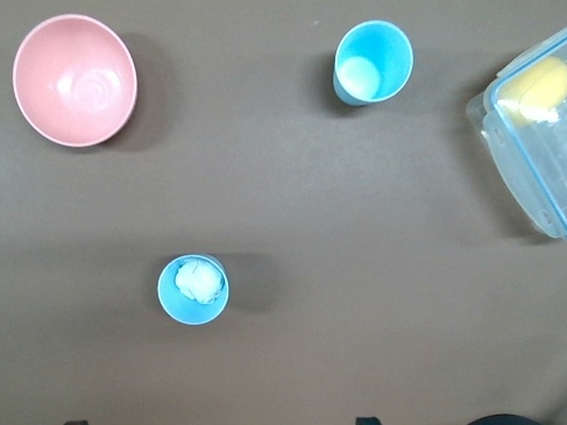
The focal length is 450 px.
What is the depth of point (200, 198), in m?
0.550
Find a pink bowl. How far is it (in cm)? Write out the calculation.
Position in the image: (73, 69)
Edges: (75, 15), (75, 146)
Size in the image = 146 − 15 = 131 px
True size ≈ 13.6 cm
Depth = focal length × true size ÷ size in the image = 450 × 13.6 ÷ 131 = 46.7 cm
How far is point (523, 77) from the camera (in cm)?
46.6
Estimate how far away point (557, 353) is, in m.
0.567
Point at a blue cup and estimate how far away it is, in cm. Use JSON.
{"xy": [374, 59], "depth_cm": 50.1}
